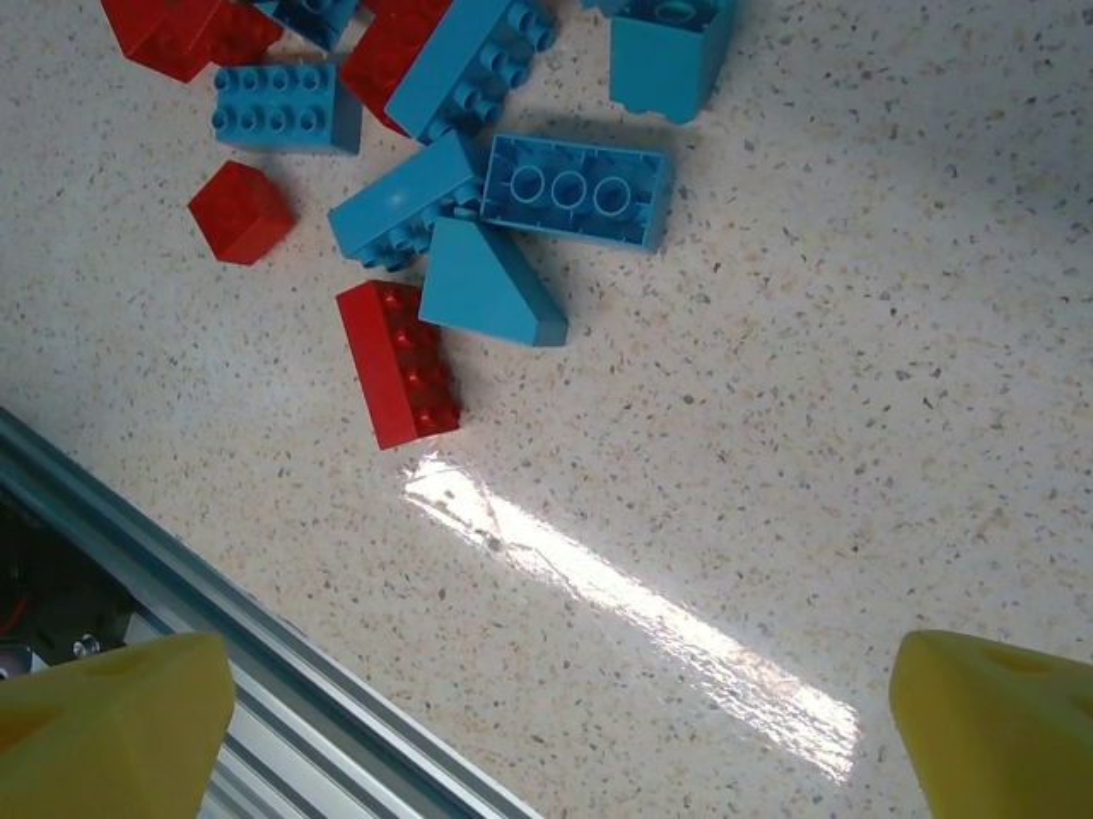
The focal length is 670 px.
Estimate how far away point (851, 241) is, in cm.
22.1
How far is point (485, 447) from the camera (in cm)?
27.8
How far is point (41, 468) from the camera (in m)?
0.390
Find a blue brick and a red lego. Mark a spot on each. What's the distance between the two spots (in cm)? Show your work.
Blue brick: at (484, 43), depth ≈ 23.1 cm
Red lego: at (403, 376), depth ≈ 25.5 cm
Gap in the image plane ≈ 11.9 cm
Depth gap = 25.5 - 23.1 = 2.4 cm
Total distance = √(gap in the image plane² + depth gap²) = √(11.9² + 2.4²) = 12.1 cm
